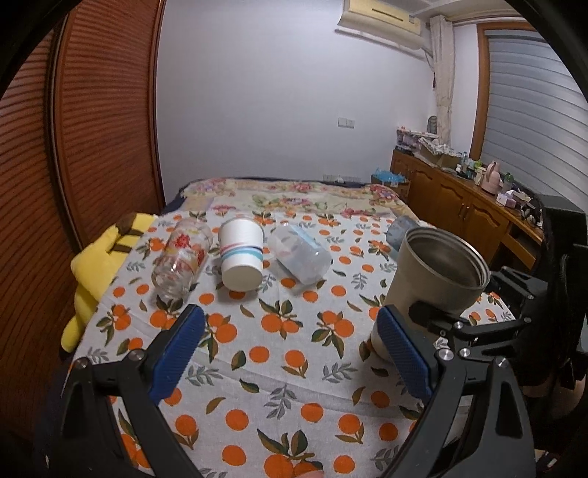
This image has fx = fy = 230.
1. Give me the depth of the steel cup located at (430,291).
About 14.4 cm.
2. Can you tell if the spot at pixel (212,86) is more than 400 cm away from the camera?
No.
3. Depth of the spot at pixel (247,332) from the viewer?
About 23.8 cm.
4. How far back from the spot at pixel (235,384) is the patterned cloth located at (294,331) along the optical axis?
About 6.3 cm.
